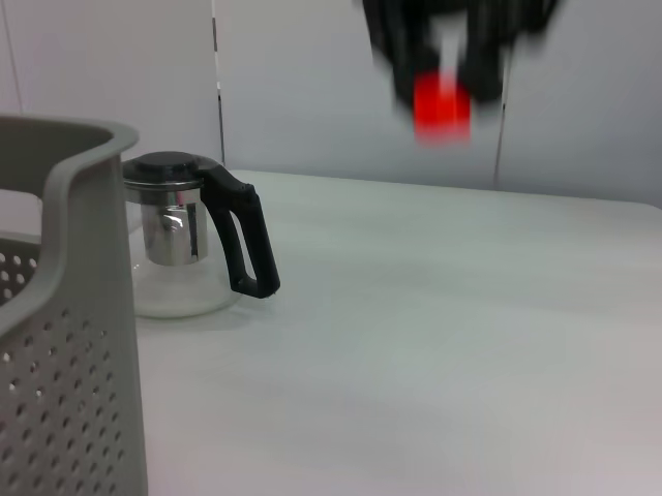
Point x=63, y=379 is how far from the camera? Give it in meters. 0.231 meters
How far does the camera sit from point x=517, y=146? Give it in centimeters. 81.3 centimeters
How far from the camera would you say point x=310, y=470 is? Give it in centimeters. 35.2 centimeters
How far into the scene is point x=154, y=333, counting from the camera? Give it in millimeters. 489 millimeters
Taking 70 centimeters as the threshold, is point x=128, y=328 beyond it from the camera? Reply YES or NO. NO
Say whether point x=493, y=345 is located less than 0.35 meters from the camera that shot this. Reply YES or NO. NO
